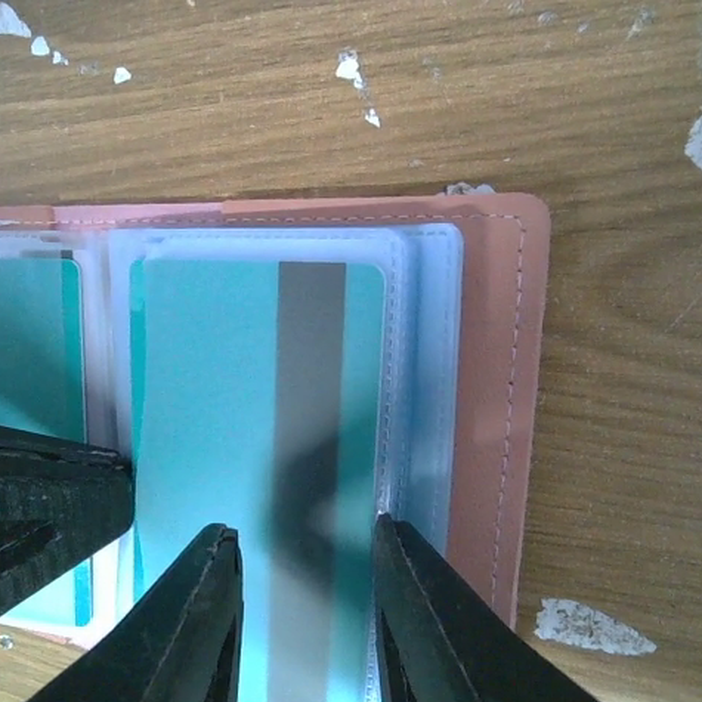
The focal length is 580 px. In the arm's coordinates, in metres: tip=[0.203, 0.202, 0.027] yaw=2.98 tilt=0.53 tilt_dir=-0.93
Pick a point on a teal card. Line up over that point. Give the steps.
Teal card: pixel (254, 368)
Spot straight below the gripper: (328, 534)
Error right in the picture ≈ -0.014 m
Error up in the picture ≈ 0.029 m
Picture right, in the arm's axes = (cos(yaw), sin(yaw)) = (cos(2.98), sin(2.98)) = (-0.987, 0.161)
Picture up, in the arm's axes = (-sin(yaw), cos(yaw)) = (-0.161, -0.987)
Move = error right × picture right + error up × picture up = -0.014 × (-0.987, 0.161) + 0.029 × (-0.161, -0.987) = (0.009, -0.031) m
New position = tip + move = (0.203, 0.202) + (0.009, -0.031) = (0.212, 0.171) m
Length of the move = √(0.009² + (-0.031)²) = 0.032 m
Lined up to begin with (within 0.02 m)? 0.032 ≥ 0.02, so no
